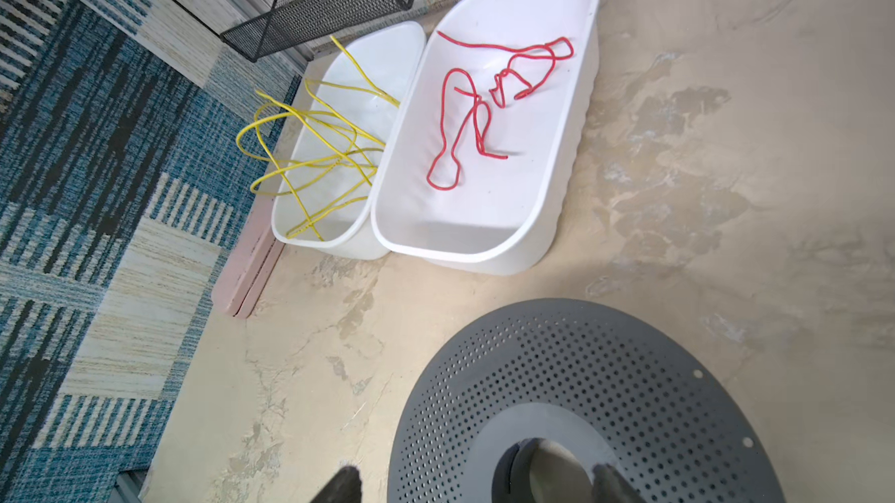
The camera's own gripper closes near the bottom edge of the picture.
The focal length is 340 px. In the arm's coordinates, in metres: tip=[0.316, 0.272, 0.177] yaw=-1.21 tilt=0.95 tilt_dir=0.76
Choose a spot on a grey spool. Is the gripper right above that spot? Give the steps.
Grey spool: pixel (651, 395)
Spot straight below the gripper: (588, 461)
Gap right in the image ≈ 0.046 m
Gap up in the image ≈ 0.031 m
Image right, in the arm's axes = (cos(yaw), sin(yaw)) = (cos(-1.21), sin(-1.21)) = (0.353, -0.936)
Image up, in the arm's axes = (-sin(yaw), cos(yaw)) = (0.936, 0.353)
Move = gap right × image right + gap up × image up = 0.046 × (0.353, -0.936) + 0.031 × (0.936, 0.353) = (0.045, -0.032) m
New position = tip + move = (0.316, 0.272) + (0.045, -0.032) = (0.361, 0.240) m
Length of the move = √(0.045² + (-0.032)²) = 0.055 m
Lined up (within 0.02 m)? 0.055 ≥ 0.02, so no
